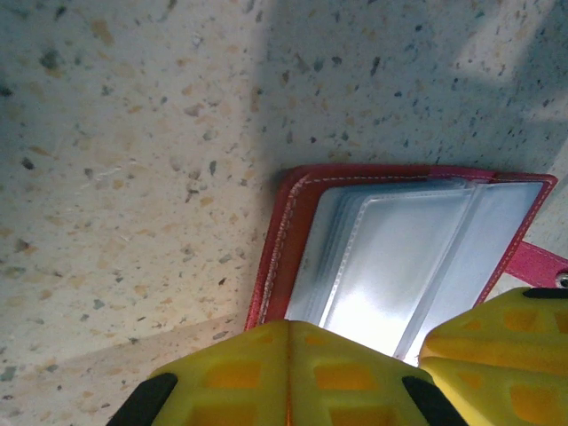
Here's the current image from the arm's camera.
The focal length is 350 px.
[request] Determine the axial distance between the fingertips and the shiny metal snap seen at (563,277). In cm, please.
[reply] 8.0
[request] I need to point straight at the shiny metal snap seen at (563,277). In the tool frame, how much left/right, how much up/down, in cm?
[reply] right by 14.4; down by 4.0
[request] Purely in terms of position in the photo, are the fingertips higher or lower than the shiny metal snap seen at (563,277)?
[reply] lower
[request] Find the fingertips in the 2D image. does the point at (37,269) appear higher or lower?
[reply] higher
